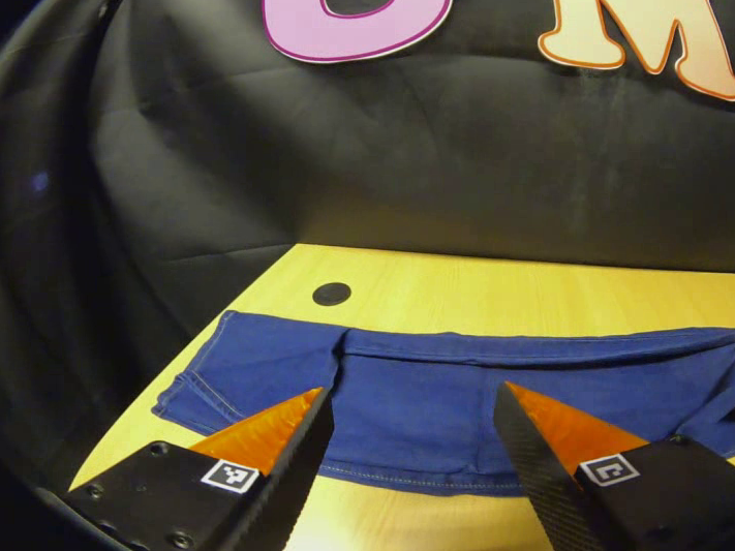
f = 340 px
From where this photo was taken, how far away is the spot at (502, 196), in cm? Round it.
39 cm
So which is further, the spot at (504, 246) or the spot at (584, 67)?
The spot at (504, 246)
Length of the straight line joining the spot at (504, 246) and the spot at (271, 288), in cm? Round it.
36 cm
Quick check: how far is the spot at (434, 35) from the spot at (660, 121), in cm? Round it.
30 cm
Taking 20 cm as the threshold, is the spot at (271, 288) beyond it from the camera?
Yes
